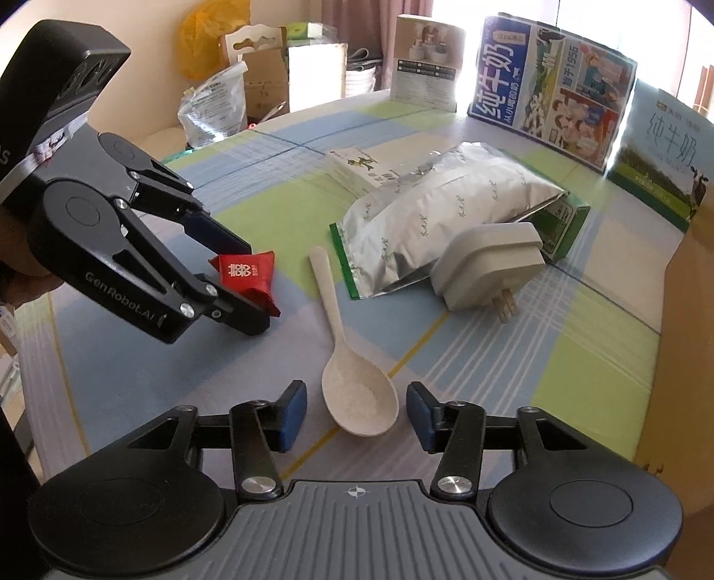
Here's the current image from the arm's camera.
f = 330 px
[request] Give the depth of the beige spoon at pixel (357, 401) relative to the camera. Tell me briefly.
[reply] Somewhere near 148 millimetres.
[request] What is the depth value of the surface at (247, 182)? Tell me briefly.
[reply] The depth is 322 millimetres.
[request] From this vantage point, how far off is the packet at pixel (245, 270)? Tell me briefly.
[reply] About 192 millimetres.
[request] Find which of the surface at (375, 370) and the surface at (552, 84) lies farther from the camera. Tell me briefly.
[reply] The surface at (552, 84), I'd say.
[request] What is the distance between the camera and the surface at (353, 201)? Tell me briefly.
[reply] Roughly 297 millimetres from the viewpoint.
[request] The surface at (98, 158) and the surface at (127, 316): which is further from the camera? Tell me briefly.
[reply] My answer is the surface at (98, 158).
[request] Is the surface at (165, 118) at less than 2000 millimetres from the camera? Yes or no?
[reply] yes
